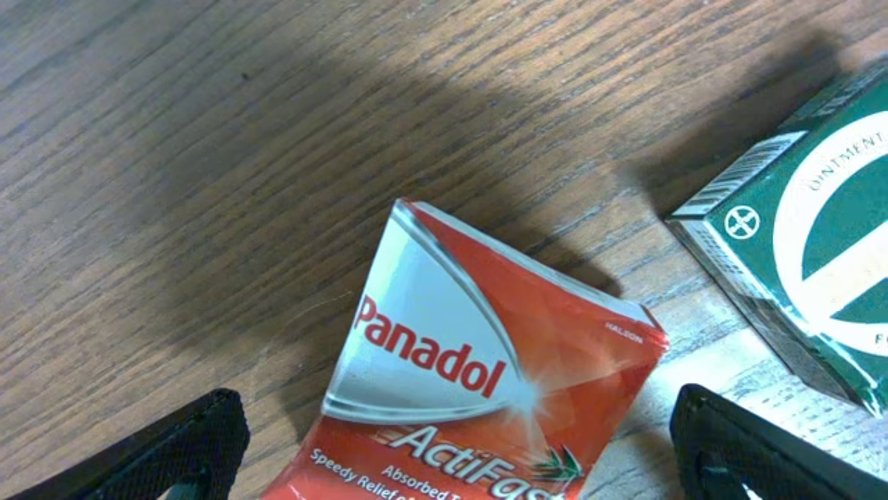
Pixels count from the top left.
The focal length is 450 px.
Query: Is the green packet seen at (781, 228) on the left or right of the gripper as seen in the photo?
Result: To center on the green packet seen at (781, 228), the arm must translate right.
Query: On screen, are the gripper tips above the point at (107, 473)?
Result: Yes.
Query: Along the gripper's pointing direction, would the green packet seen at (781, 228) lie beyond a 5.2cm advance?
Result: No.
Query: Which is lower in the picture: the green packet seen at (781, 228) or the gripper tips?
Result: In the picture, the gripper tips appear lower than the green packet seen at (781, 228).
